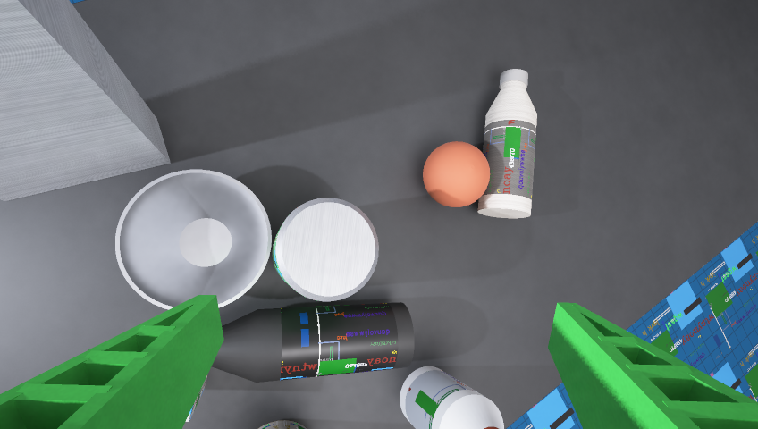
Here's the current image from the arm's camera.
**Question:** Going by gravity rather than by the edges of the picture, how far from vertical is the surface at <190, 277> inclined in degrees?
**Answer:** 44

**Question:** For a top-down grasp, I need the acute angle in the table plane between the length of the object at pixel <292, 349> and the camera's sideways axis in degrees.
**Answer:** 1

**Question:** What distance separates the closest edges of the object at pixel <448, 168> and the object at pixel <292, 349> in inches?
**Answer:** 4

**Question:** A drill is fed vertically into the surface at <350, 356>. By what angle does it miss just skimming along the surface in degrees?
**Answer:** 72

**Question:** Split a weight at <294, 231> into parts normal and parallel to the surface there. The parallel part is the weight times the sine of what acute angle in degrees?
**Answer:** 0

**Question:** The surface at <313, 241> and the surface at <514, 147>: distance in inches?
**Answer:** 9

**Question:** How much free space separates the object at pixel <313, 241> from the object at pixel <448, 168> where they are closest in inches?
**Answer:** 4

